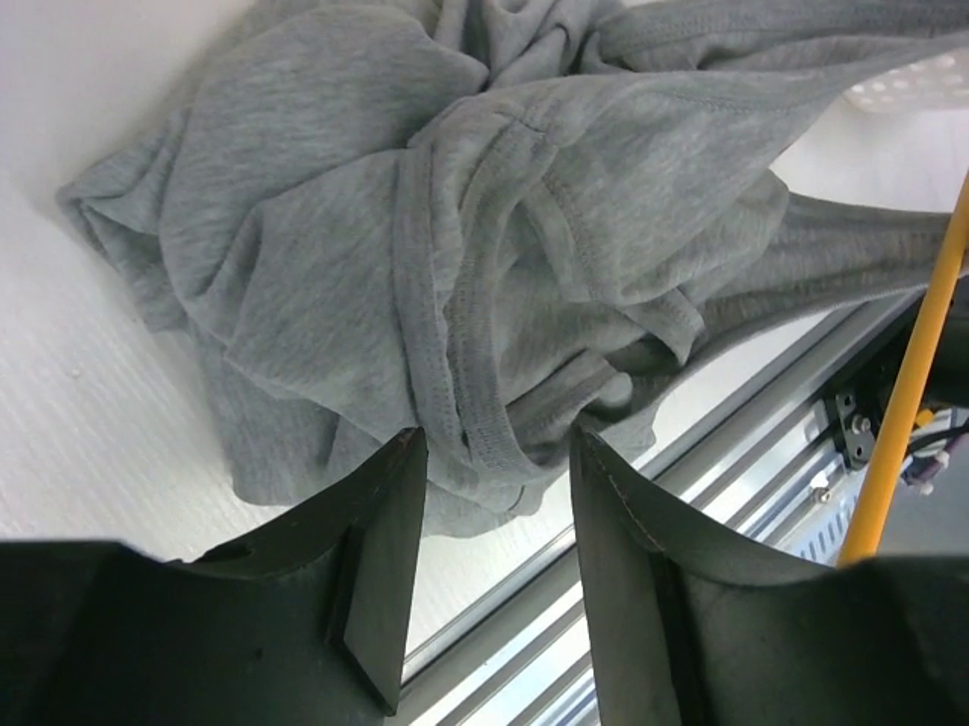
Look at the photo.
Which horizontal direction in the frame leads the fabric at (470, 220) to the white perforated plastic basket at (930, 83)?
Right

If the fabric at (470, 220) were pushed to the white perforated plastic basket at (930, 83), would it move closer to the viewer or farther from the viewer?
Farther

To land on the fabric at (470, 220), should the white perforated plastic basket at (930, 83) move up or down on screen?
Down

